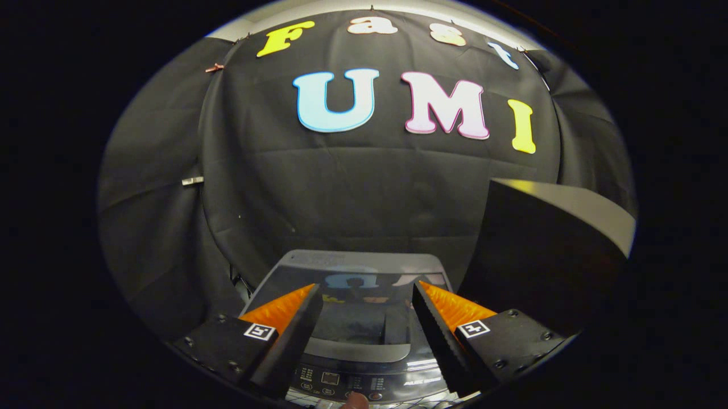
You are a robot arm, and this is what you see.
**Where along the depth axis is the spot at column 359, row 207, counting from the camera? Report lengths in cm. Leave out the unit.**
71.0

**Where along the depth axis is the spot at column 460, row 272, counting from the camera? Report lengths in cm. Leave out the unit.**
81.8

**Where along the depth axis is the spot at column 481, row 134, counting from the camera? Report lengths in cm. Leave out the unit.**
59.5

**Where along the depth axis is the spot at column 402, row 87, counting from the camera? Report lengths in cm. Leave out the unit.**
54.3

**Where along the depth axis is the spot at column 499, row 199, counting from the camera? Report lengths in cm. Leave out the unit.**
25.5

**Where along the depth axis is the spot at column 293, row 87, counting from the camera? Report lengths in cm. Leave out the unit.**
53.0

